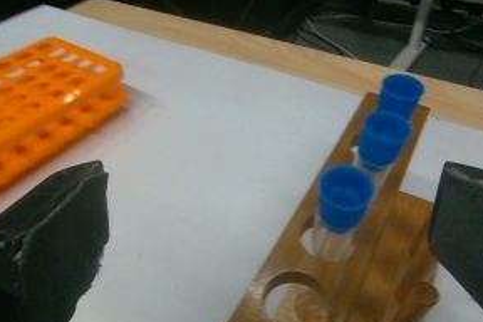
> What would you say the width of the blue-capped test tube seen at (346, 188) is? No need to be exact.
13 mm
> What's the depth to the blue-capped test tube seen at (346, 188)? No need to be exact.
113 mm
